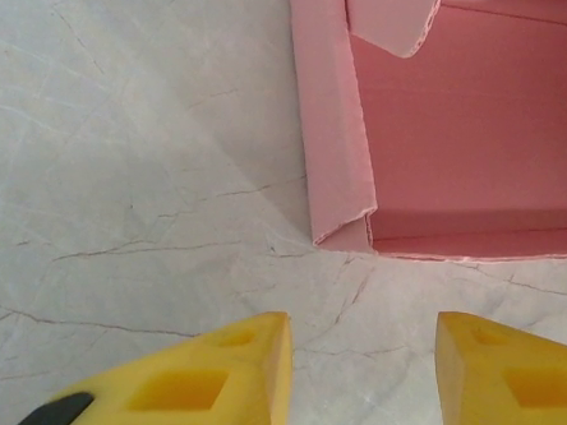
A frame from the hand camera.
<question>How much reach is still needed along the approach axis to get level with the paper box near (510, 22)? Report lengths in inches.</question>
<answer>6 in</answer>
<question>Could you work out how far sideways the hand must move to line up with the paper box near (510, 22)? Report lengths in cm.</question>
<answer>7 cm right</answer>
